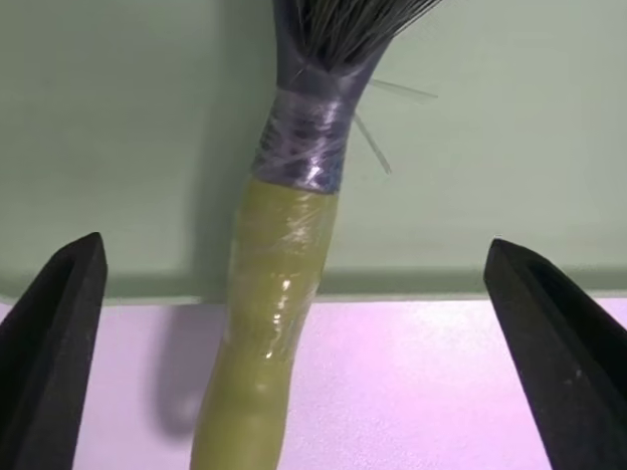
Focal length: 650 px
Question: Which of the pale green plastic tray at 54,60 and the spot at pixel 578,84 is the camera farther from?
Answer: The spot at pixel 578,84 is more distant.

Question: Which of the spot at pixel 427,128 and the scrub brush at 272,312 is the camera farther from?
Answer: The spot at pixel 427,128 is more distant.

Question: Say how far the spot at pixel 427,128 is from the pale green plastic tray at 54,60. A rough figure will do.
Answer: ~12 cm

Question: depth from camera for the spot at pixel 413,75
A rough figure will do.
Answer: 22 cm or so.

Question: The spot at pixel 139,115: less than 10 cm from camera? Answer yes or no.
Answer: no

